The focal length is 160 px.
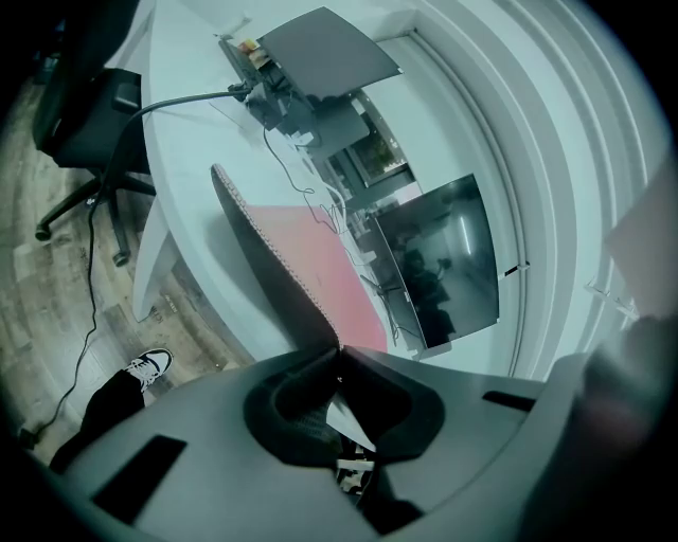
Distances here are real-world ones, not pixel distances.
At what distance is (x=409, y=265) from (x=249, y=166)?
0.51m

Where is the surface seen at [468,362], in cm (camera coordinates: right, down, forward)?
(118.1, 85.7, 110.5)

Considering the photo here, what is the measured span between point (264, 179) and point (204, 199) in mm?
128

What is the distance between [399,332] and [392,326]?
7.98 inches

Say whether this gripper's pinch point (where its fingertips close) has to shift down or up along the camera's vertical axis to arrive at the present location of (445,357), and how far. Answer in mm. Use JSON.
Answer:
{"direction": "down", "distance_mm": 698}

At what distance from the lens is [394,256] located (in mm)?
520

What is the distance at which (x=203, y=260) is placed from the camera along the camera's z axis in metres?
0.09

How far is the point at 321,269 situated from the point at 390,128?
911mm

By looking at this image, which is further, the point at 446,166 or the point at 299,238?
the point at 446,166

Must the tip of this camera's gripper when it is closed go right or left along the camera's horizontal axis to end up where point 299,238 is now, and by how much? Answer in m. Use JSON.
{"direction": "left", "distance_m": 0.068}

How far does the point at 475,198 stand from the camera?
15.47 inches

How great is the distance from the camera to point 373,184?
862 millimetres

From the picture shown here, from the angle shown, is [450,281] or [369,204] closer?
[450,281]

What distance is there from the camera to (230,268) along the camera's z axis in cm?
10.9

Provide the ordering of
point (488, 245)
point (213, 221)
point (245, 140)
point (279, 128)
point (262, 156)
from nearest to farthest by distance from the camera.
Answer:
point (213, 221), point (245, 140), point (262, 156), point (279, 128), point (488, 245)

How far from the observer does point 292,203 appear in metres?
0.27

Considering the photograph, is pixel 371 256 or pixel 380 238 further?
pixel 371 256

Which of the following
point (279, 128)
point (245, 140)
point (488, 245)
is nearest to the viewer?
point (245, 140)

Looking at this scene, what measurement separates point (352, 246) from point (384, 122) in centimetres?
74.4

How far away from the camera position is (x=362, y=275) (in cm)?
51.4

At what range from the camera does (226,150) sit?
0.15m

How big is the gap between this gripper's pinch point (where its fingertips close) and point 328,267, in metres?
0.20

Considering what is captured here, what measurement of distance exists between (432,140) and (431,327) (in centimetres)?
95.6

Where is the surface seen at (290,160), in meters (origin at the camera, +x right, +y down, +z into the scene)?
(-0.120, -0.273, 0.352)

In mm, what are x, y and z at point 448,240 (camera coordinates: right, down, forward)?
(356, -90, 461)

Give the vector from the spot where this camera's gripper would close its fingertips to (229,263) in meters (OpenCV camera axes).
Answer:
(-0.092, -0.058, 0.000)

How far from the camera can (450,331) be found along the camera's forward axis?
579mm
